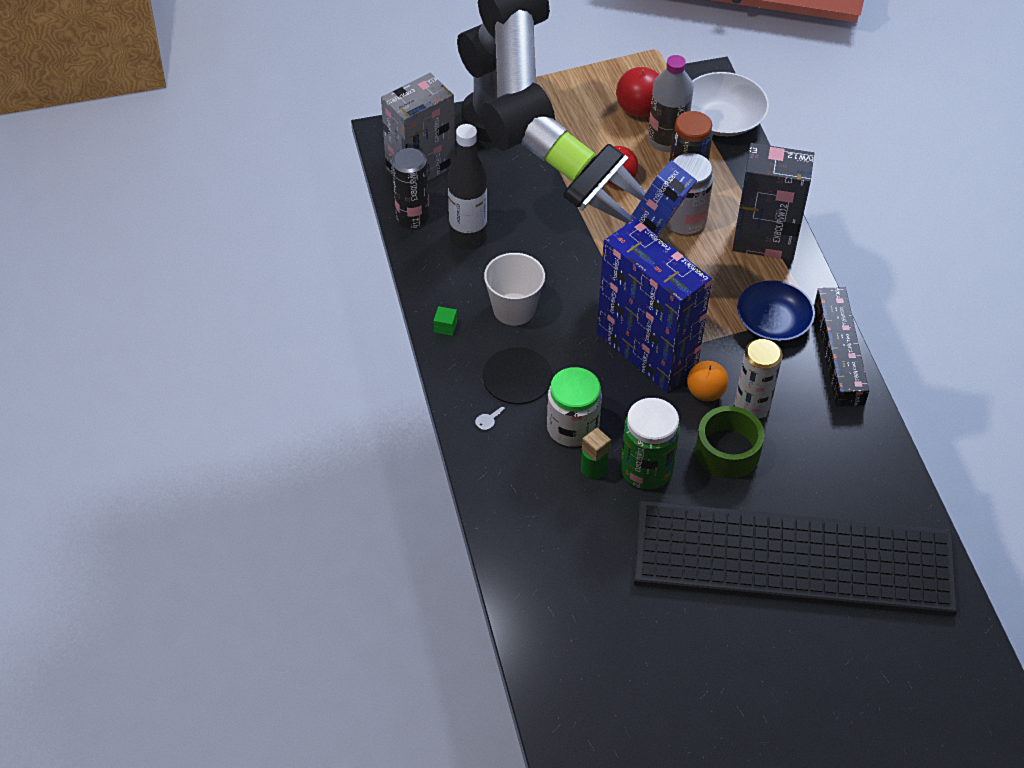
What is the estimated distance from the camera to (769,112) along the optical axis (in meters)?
3.741

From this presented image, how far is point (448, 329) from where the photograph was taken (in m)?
2.494

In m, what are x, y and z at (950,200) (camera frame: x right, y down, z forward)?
(0.953, -0.399, 3.583)

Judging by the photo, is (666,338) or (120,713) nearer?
(666,338)

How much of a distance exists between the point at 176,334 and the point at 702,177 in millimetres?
1281

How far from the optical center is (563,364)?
8.115 ft

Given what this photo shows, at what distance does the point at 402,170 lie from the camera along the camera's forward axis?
8.300ft

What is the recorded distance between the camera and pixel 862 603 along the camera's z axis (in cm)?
222.1

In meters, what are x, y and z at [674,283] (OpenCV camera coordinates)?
(0.226, -0.140, 2.291)

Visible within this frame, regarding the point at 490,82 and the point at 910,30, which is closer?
the point at 490,82

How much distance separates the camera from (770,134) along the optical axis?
3699 mm

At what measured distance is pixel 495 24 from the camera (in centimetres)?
249.6

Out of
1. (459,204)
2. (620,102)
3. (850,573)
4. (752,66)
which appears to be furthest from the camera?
(752,66)

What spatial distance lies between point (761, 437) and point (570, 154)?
1.628 ft

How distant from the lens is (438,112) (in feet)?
8.514

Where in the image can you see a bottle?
(467, 193)

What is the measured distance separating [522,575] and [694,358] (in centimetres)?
43.1

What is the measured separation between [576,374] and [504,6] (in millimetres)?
575
